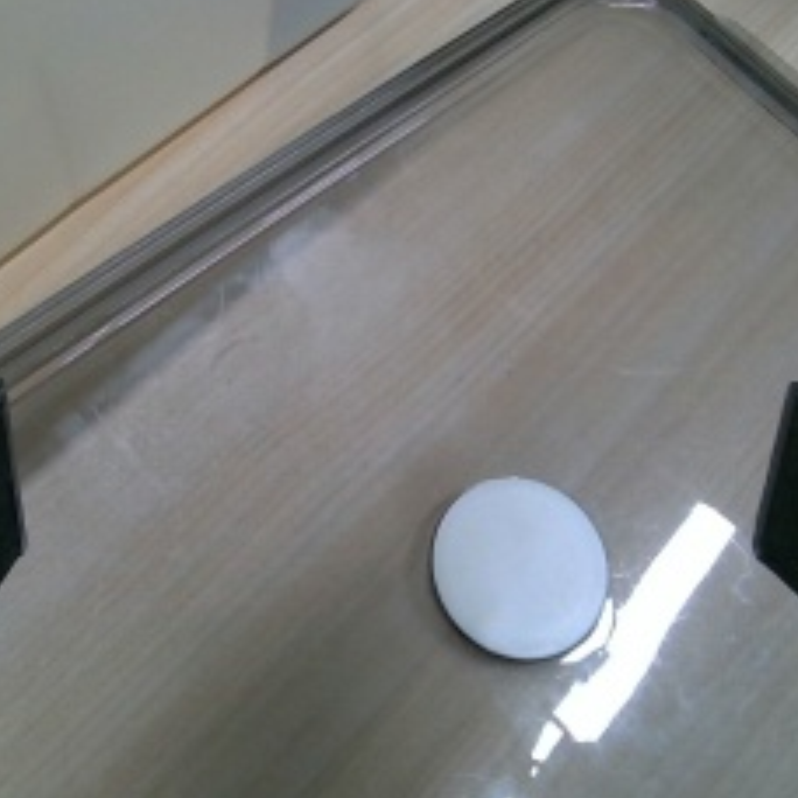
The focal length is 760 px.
required jaw opening for the small white disc: 3.5cm
